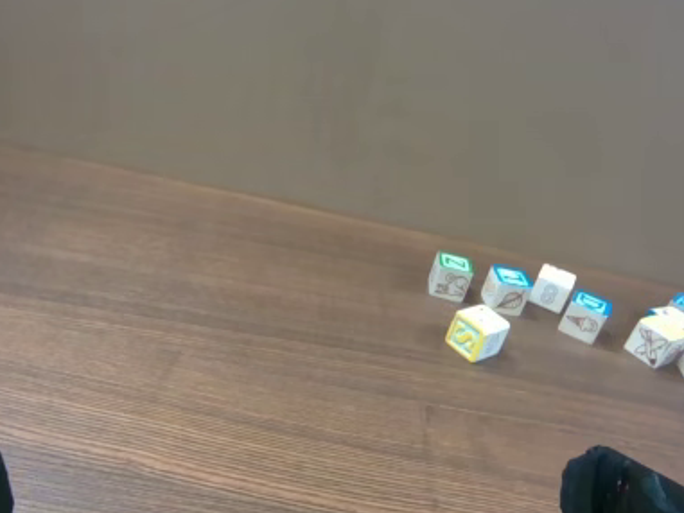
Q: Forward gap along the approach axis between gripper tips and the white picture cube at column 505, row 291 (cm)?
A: 36.8cm
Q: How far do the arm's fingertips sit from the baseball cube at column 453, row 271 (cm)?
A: 42.5cm
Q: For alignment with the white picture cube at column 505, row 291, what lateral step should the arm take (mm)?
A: 175mm to the right
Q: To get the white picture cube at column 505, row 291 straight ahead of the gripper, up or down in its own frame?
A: down
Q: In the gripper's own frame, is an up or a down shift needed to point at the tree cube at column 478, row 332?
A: down
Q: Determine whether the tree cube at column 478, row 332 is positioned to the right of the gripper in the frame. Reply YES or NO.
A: YES
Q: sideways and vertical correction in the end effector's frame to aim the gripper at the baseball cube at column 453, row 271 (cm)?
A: 13.1cm to the right, then 14.6cm down
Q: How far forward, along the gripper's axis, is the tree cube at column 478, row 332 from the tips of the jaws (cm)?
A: 29.3cm
